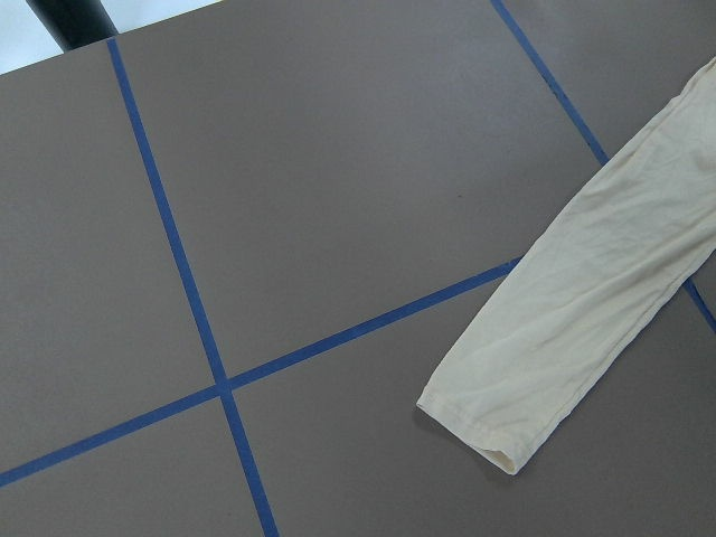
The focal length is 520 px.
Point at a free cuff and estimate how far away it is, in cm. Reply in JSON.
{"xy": [467, 432], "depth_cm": 40.9}
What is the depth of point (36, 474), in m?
0.406
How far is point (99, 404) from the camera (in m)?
0.424
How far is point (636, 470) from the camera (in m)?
0.401
